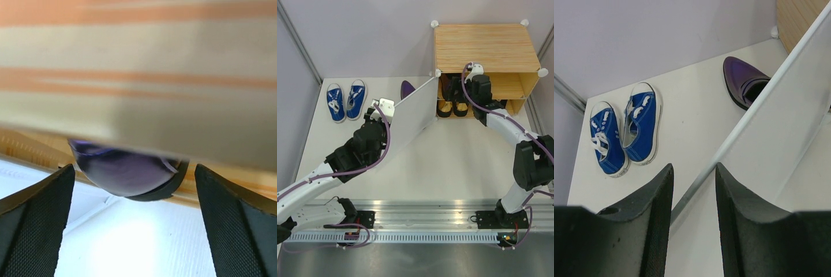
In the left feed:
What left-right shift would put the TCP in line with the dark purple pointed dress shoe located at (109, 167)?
left 14 millimetres

